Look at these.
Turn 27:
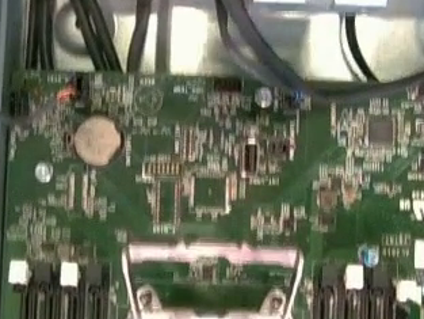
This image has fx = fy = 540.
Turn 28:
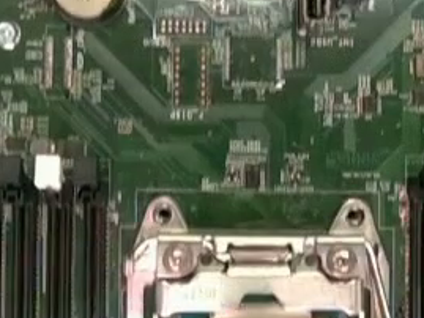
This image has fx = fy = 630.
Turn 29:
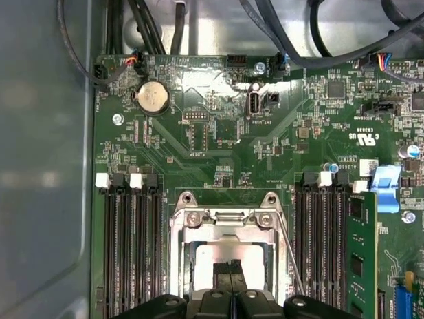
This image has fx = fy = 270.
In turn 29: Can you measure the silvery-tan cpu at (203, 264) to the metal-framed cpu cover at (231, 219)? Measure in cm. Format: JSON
{"answer_cm": 3.2}

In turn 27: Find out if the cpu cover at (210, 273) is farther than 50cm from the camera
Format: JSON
{"answer": false}

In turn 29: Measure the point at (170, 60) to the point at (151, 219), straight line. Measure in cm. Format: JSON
{"answer_cm": 10.7}

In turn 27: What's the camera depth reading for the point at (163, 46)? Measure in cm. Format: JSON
{"answer_cm": 24.9}

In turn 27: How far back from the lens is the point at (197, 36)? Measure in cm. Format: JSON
{"answer_cm": 24.9}

